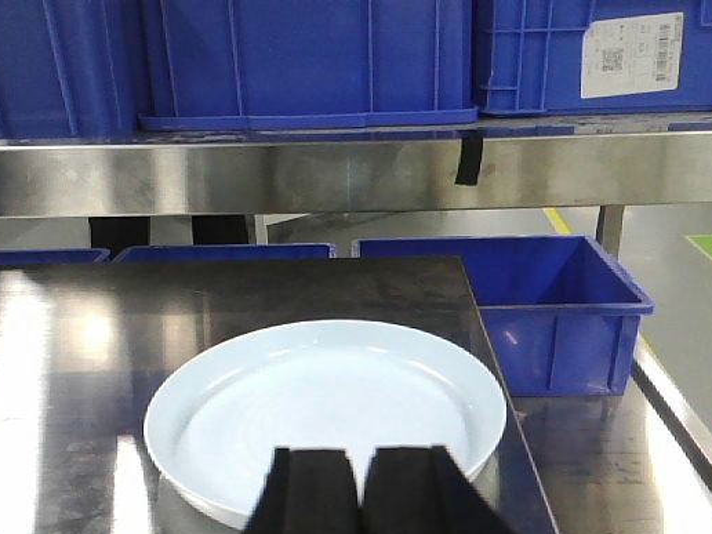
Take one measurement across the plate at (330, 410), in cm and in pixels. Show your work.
Physical size ≈ 18.2 cm
Edges: (149, 450), (491, 376)
Size in the image = √((491 − 149)² + (450 − 376)²) = 350 px
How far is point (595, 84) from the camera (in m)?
0.705
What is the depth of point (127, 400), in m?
0.411
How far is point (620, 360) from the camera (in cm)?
104.1
